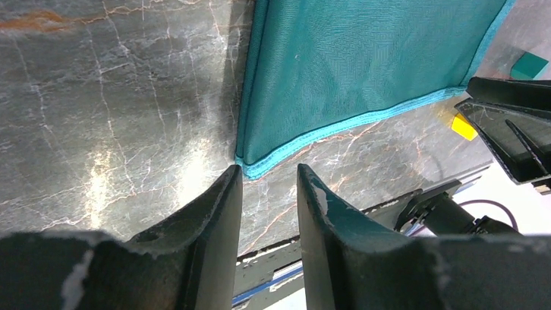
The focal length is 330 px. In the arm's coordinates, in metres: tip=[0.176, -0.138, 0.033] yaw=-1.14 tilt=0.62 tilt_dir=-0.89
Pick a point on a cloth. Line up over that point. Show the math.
Cloth: pixel (379, 17)
Spot straight below the gripper: (243, 142)
Offset right in the picture ~ 0.089 m
Offset up in the picture ~ 0.041 m
Picture right, in the arm's axes = (cos(yaw), sin(yaw)) = (cos(-1.14), sin(-1.14)) = (0.418, -0.909)
Picture up, in the arm's axes = (-sin(yaw), cos(yaw)) = (0.909, 0.418)
Move = offset right * picture right + offset up * picture up = 0.089 * (0.418, -0.909) + 0.041 * (0.909, 0.418) = (0.074, -0.064) m
New position = tip + move = (0.176, -0.138) + (0.074, -0.064) = (0.250, -0.202) m
Length of the move = sqrt(0.074**2 + (-0.064)**2) = 0.098 m
Already lined up (within 0.02 m)? 0.098 >= 0.02, so no
